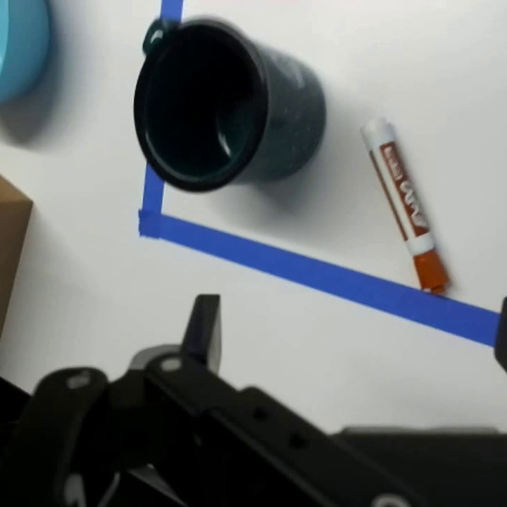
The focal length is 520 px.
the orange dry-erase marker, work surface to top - 1.6 centimeters.
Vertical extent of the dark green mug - 9.5 centimeters.
